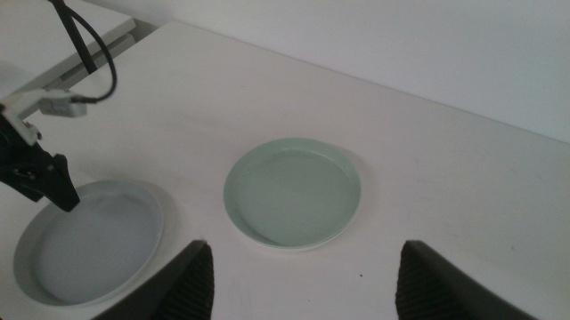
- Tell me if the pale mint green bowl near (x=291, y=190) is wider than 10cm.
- Yep
